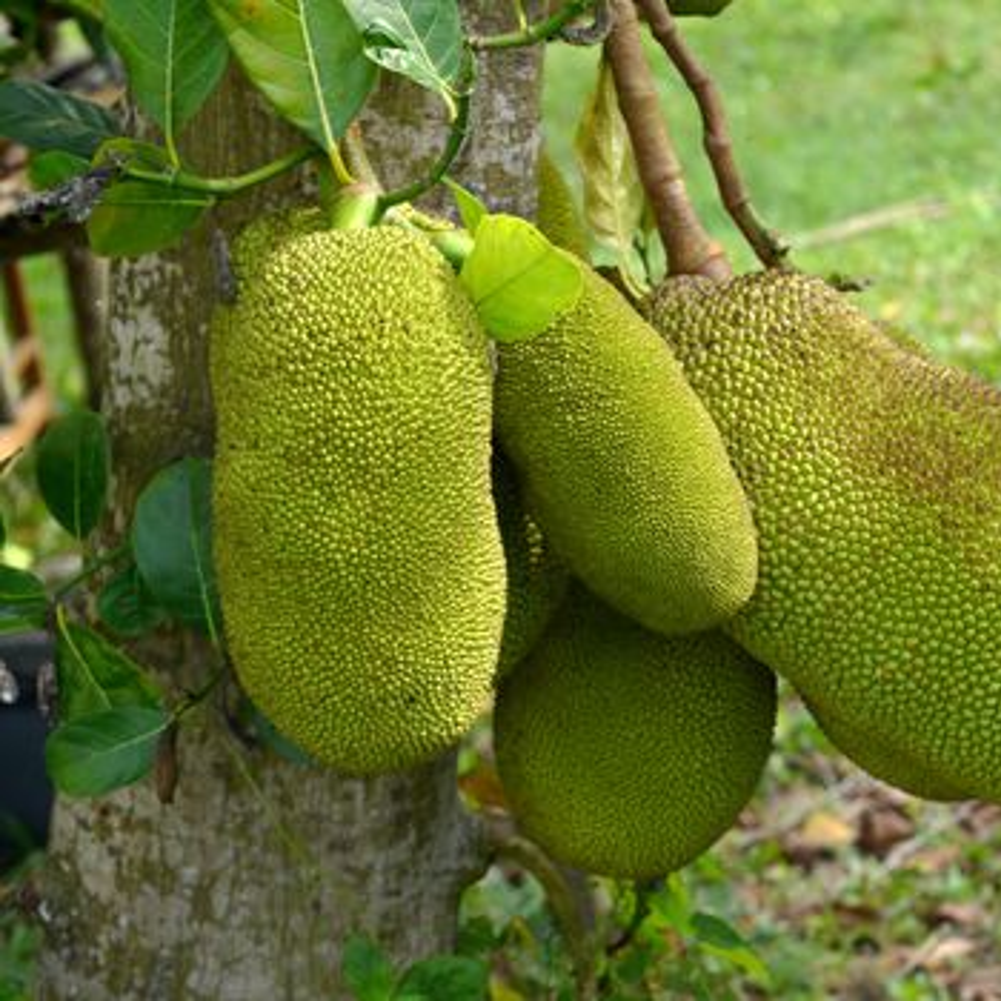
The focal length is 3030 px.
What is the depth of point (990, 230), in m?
4.116
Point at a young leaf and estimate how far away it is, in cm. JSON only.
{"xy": [610, 173], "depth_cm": 182.2}
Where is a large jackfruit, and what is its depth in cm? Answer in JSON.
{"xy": [953, 561], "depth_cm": 162.7}
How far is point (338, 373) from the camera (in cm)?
146.0
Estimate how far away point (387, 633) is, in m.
1.475
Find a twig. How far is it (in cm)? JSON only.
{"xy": [873, 221], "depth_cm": 434.8}
